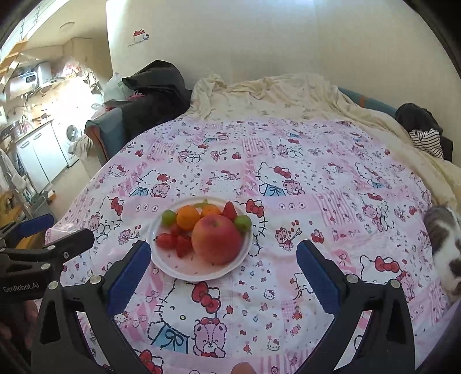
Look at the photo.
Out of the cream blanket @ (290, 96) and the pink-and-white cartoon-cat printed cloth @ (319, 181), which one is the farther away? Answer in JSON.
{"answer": "cream blanket"}
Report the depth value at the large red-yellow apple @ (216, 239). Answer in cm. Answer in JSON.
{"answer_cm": 26.3}
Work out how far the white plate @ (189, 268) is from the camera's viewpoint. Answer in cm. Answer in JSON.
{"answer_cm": 28.3}
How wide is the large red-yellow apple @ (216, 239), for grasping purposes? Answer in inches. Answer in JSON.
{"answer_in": 3.4}
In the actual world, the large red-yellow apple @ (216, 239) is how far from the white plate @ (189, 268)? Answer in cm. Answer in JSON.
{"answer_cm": 7.9}
